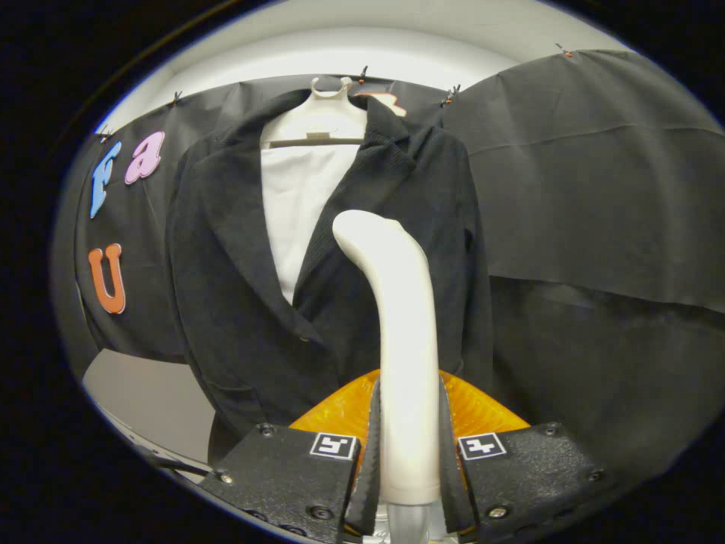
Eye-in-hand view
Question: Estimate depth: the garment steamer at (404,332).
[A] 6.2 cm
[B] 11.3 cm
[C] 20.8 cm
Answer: [B] 11.3 cm

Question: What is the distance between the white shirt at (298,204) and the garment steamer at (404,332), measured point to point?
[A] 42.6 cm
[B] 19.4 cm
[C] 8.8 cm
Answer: [B] 19.4 cm

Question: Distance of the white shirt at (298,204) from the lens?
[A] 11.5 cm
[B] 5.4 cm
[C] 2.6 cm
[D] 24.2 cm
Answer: [D] 24.2 cm

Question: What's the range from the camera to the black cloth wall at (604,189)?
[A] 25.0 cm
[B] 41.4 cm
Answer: [A] 25.0 cm

